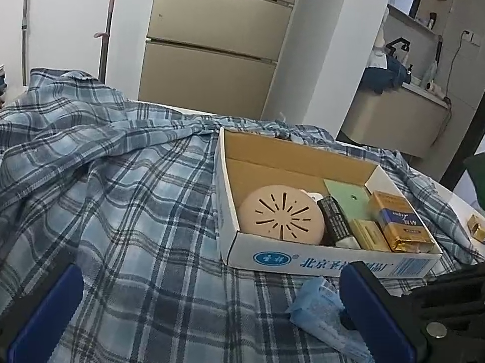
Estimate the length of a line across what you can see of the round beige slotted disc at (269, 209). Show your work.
Physical size: about 7.9 cm
Edge pixels: (241, 204), (323, 221)
Apparent size = sqrt((323 - 241)^2 + (221 - 204)^2) = 84 px
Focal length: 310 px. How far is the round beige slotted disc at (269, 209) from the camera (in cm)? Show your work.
Depth = focal length * physical size / apparent size = 310 * 7.9 / 84 = 29.2 cm
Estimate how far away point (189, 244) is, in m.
0.255
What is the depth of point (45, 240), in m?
0.215
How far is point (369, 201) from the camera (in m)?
0.334
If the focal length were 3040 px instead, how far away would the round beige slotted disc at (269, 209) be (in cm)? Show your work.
Depth = focal length * physical size / apparent size = 3040 * 7.9 / 84 = 285.9 cm
